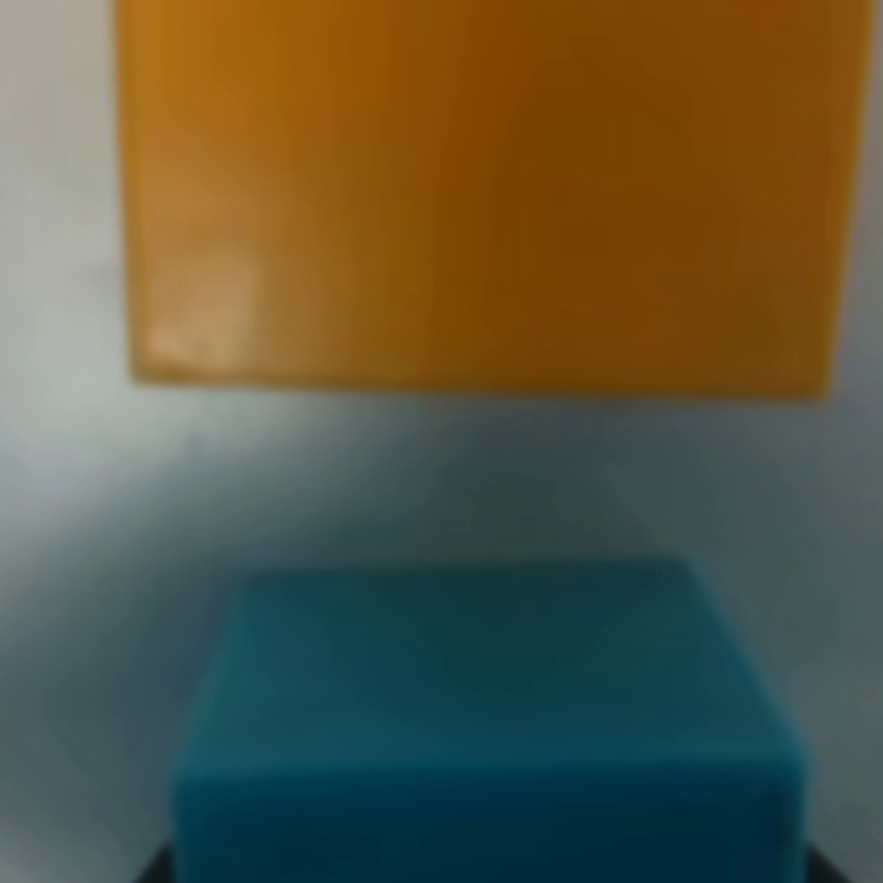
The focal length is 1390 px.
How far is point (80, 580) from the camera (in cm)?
12.3
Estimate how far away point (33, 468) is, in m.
0.120
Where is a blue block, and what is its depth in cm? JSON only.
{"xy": [489, 808], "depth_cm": 8.9}
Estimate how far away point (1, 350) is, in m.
0.118
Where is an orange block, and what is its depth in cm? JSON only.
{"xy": [484, 195], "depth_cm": 8.8}
